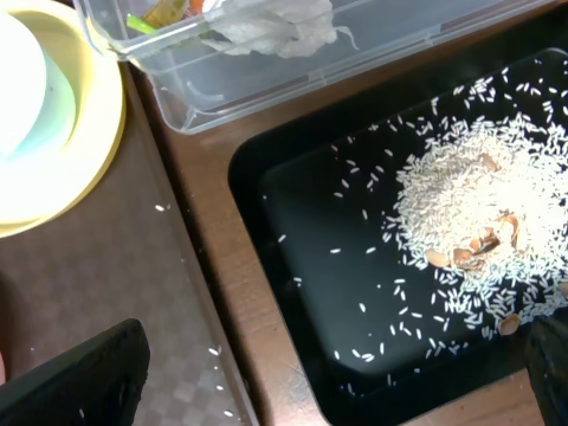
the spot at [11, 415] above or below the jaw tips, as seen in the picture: below
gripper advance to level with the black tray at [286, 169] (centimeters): 18.9
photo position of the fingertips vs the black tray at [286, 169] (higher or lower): lower
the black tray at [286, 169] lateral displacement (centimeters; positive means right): -3.1
